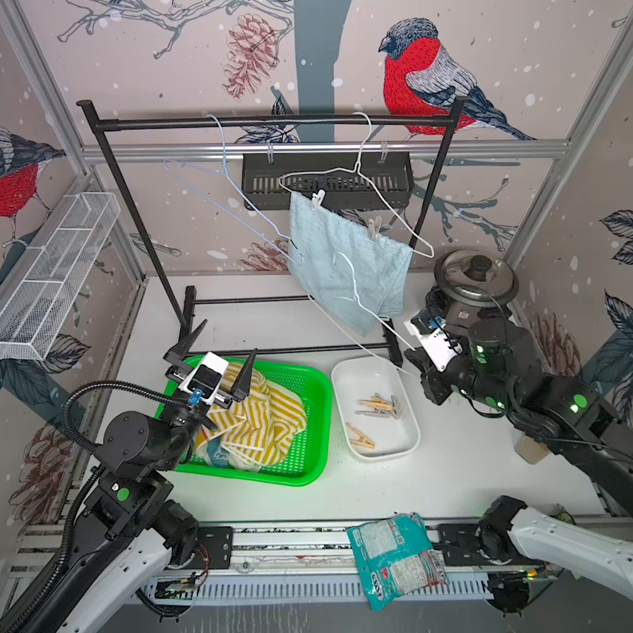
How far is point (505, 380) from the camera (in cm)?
48.6
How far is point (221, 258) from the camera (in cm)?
125.0
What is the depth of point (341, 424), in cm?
84.8
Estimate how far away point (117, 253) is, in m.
1.18
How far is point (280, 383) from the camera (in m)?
0.93
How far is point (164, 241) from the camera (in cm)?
120.5
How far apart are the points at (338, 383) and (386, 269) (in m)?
0.32
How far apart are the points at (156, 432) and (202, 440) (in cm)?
37.5
